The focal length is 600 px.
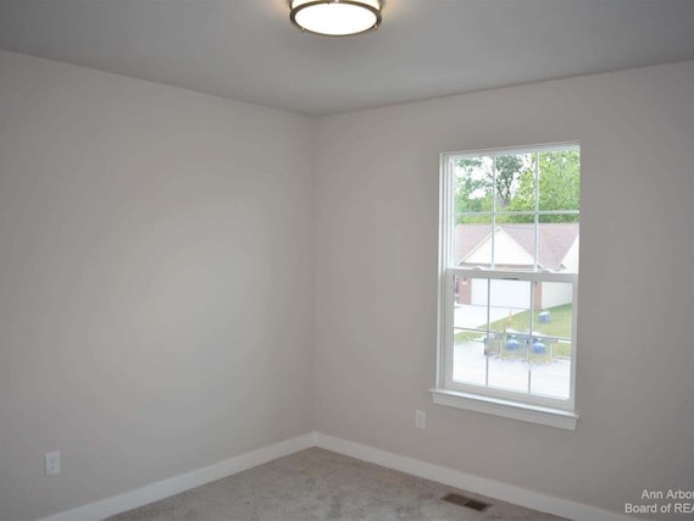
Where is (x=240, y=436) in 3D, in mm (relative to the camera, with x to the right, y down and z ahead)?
(-726, 1203, 4132)

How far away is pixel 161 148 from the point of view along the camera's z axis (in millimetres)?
3641

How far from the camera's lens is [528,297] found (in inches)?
141

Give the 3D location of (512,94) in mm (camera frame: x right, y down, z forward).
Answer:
(992, -991, 3573)

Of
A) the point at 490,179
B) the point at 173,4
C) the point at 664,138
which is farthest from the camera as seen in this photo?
the point at 490,179

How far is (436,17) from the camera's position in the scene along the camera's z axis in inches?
96.7

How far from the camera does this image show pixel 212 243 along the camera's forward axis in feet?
12.9

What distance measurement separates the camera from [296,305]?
4524 millimetres

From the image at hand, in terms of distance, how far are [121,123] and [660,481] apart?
3504mm

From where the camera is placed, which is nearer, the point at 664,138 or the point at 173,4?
the point at 173,4

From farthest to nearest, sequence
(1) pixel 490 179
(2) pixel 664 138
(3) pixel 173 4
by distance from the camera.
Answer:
(1) pixel 490 179 > (2) pixel 664 138 > (3) pixel 173 4

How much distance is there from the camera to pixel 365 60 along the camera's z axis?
305 cm

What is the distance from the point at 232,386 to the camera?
4.07m

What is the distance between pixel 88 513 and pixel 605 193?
331 centimetres

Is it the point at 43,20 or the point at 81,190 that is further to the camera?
the point at 81,190

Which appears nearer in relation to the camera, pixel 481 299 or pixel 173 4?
pixel 173 4

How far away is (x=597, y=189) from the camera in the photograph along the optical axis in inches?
129

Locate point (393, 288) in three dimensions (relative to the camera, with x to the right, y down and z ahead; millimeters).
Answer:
(323, 195, 4170)

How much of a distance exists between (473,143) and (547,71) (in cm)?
67

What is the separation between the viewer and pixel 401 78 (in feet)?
11.1

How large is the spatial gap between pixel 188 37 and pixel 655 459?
311cm

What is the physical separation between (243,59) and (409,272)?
1.78m

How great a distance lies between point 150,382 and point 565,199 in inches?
105
